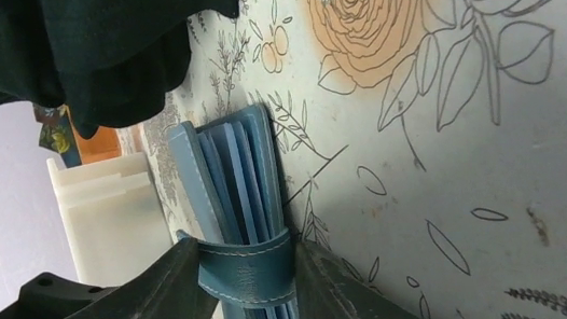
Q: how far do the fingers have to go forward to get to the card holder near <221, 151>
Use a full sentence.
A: To be level with the card holder near <221, 151>, the gripper must still advance 3.2 cm.
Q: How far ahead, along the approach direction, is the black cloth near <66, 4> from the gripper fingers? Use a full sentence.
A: Along the gripper's pointing direction, the black cloth near <66, 4> lies ahead of the fingertips by 7.1 cm.
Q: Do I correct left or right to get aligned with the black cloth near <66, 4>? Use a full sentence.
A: To grasp the black cloth near <66, 4>, the jaws have to slide left.
